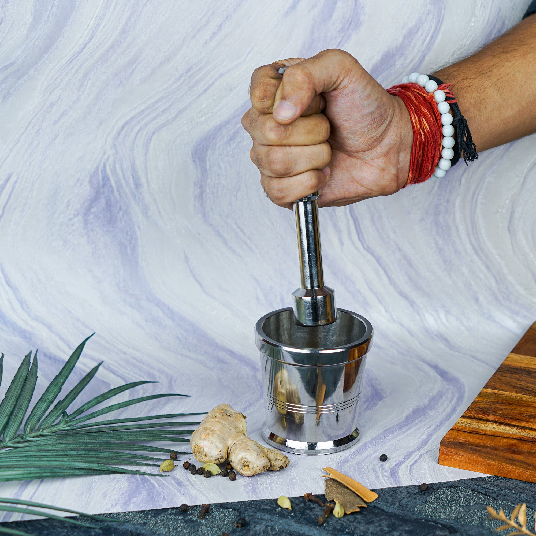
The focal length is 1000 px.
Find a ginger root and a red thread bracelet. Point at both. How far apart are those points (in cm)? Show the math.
Ginger root: pixel (232, 443), depth ≈ 61.8 cm
Red thread bracelet: pixel (422, 127), depth ≈ 70.5 cm
Difference across the image ≈ 24.5 cm
Depth difference = 70.5 - 61.8 = 8.7 cm
Total distance = √(difference across the image² + depth difference²) = √(24.5² + 8.7²) = 26.0 cm
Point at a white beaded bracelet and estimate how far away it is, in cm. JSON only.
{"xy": [443, 120], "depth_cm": 70.5}
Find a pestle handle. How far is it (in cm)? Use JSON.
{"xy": [311, 266], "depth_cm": 63.0}
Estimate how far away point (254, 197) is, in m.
0.852
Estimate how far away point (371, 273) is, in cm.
85.8
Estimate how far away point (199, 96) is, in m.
0.829
